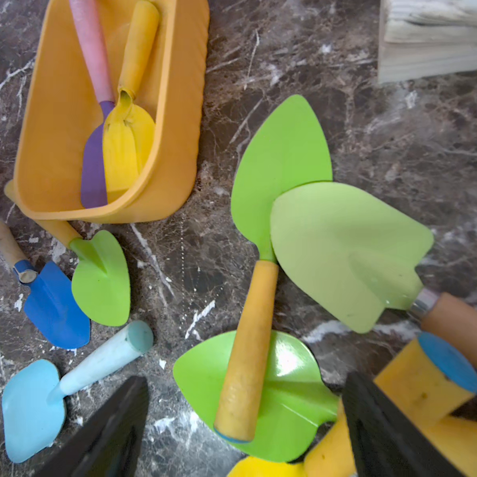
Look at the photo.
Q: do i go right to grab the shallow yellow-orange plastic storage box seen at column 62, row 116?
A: Nope
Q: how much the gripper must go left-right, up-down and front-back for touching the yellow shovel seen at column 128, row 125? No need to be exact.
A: Left 10 cm, up 7 cm, forward 19 cm
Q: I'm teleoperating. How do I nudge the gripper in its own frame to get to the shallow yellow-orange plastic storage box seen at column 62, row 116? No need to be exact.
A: Left 18 cm, up 7 cm, forward 23 cm
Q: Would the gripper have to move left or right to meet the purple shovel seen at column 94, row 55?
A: Left
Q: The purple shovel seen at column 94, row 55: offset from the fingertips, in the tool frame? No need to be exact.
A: Left 15 cm, up 12 cm, forward 25 cm
